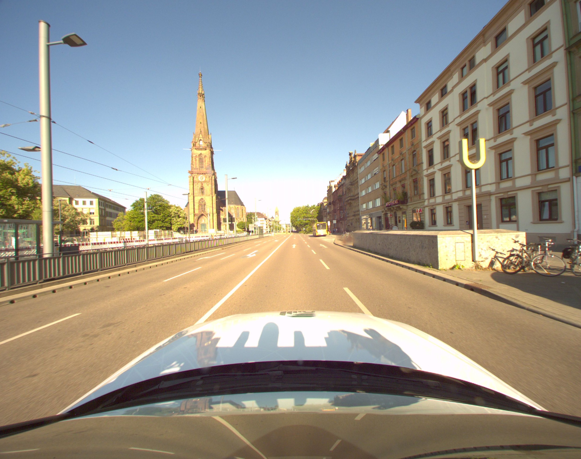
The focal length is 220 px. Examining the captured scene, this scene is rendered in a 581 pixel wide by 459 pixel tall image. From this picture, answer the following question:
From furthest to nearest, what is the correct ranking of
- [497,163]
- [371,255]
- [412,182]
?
[412,182] → [497,163] → [371,255]

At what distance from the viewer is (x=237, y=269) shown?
31.0ft

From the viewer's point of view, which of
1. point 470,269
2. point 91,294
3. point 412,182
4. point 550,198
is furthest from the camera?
point 412,182

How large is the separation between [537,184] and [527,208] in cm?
177

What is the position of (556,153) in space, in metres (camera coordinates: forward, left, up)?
(13.29, -16.02, 4.50)

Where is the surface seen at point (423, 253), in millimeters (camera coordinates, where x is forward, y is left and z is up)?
(8485, -5017, -975)

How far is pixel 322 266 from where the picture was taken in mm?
9468

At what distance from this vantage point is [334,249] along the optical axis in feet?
57.9

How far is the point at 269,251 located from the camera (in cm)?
1748

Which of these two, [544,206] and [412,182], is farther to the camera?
[412,182]

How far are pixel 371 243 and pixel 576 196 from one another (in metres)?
11.6

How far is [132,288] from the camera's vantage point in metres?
6.91

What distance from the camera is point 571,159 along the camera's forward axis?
12556 mm

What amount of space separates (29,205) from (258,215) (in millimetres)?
49242

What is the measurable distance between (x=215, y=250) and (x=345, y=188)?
159 ft

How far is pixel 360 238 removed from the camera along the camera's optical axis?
655 inches

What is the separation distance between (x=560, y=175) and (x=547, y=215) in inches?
101

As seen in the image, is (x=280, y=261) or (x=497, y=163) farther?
(x=497, y=163)

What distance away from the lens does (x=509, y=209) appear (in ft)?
54.1

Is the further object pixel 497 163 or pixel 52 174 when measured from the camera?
pixel 497 163

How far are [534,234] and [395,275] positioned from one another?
1477 cm

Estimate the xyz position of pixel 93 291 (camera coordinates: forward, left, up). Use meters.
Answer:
(6.75, 6.24, -1.95)

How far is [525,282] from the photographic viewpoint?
5619 mm
